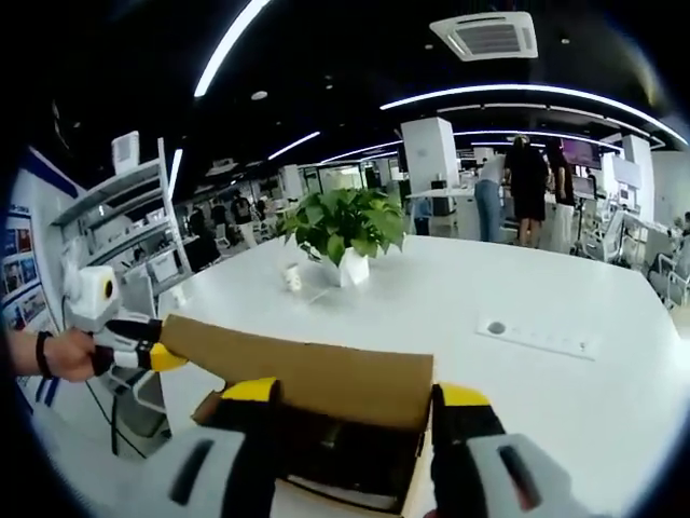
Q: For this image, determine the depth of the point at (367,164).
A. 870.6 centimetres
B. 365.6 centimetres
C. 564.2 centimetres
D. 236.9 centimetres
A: C. 564.2 centimetres
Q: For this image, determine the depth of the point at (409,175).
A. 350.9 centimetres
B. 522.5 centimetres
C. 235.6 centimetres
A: B. 522.5 centimetres
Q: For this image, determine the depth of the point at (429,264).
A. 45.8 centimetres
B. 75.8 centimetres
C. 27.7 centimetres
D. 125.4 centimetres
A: B. 75.8 centimetres
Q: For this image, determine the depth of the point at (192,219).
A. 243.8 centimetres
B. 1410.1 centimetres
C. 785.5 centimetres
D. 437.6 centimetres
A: D. 437.6 centimetres
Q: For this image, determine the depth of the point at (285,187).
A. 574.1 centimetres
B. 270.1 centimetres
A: A. 574.1 centimetres
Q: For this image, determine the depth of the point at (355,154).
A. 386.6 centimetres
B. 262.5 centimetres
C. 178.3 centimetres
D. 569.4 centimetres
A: D. 569.4 centimetres
